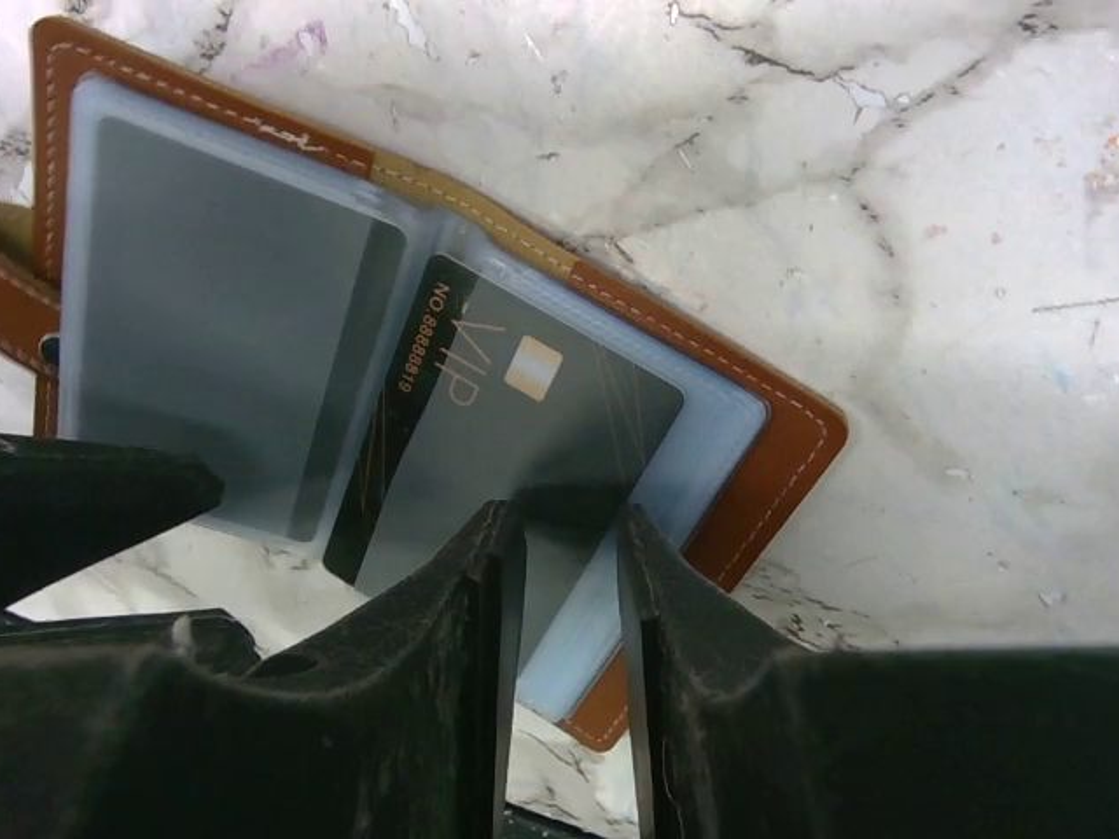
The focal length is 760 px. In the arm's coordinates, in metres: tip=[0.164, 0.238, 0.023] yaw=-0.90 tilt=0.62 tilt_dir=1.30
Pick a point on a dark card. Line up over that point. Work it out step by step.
Dark card: at (521, 415)
Going straight down, the gripper lands at: (571, 516)
Offset right in the image ~ -0.009 m
Offset up in the image ~ 0.020 m
Image right, in the arm's axes = (cos(yaw), sin(yaw)) = (cos(-0.90), sin(-0.90)) = (0.622, -0.783)
Image up, in the arm's axes = (-sin(yaw), cos(yaw)) = (0.783, 0.622)
Move = offset right * image right + offset up * image up = -0.009 * (0.622, -0.783) + 0.020 * (0.783, 0.622) = (0.010, 0.019) m
New position = tip + move = (0.164, 0.238) + (0.010, 0.019) = (0.174, 0.257) m
Distance to move = sqrt(0.010**2 + 0.019**2) = 0.021 m
Lined up before the move (within 0.02 m)? 0.021 >= 0.02, so no
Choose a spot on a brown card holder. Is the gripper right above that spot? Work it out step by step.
Brown card holder: at (0, 263)
Going straight down, the gripper lands at: (571, 516)
Offset right in the image ~ -0.110 m
Offset up in the image ~ 0.049 m
Image right, in the arm's axes = (cos(yaw), sin(yaw)) = (cos(-0.90), sin(-0.90)) = (0.622, -0.783)
Image up, in the arm's axes = (-sin(yaw), cos(yaw)) = (0.783, 0.622)
Move = offset right * image right + offset up * image up = -0.110 * (0.622, -0.783) + 0.049 * (0.783, 0.622) = (-0.030, 0.117) m
New position = tip + move = (0.164, 0.238) + (-0.030, 0.117) = (0.134, 0.355) m
Distance to move = sqrt((-0.030)**2 + 0.117**2) = 0.121 m
Lined up (within 0.02 m)? 0.121 >= 0.02, so no
